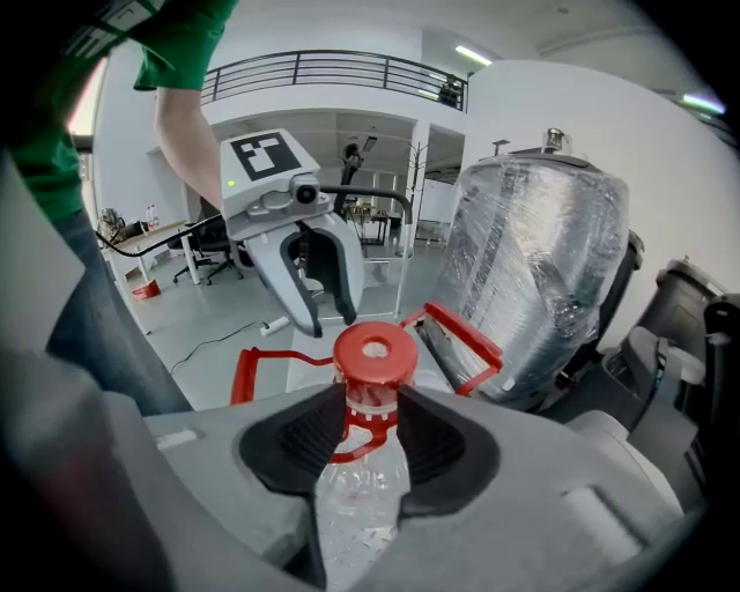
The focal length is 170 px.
### depth from camera for pixel [253, 206]
a: 127 mm
b: 248 mm
a

### For this image, is pixel [279, 326] less than 400 mm away from the camera?
a: No
b: Yes
a

### Length of the straight line joining pixel [439, 200] and pixel [280, 224]?
a: 6278 mm
b: 2173 mm
c: 3693 mm
c

### Can you measure pixel [279, 326] to pixel [423, 161]?
a: 2651 mm
b: 5313 mm
a

